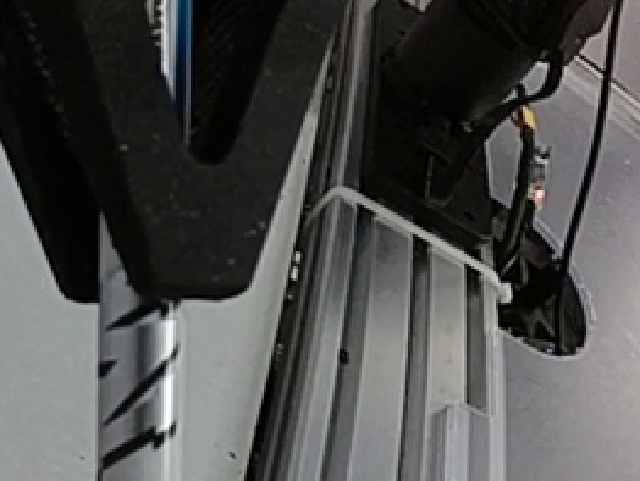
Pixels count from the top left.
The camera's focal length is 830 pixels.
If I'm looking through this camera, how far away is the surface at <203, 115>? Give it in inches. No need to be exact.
About 4 in.

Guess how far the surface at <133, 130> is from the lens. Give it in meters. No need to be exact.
Looks like 0.09 m.

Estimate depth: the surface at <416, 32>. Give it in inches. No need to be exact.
I'd say 17 in.

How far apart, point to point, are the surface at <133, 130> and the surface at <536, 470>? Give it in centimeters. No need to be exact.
About 28 cm apart.

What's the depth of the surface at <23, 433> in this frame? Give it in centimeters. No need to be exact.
Maybe 22 cm.

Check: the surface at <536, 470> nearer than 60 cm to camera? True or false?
True.

